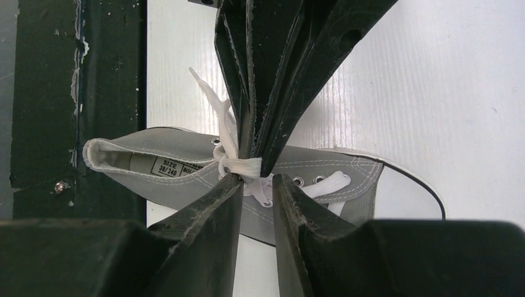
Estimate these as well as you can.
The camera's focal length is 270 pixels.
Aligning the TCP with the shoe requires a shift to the left.
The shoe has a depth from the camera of seven inches.
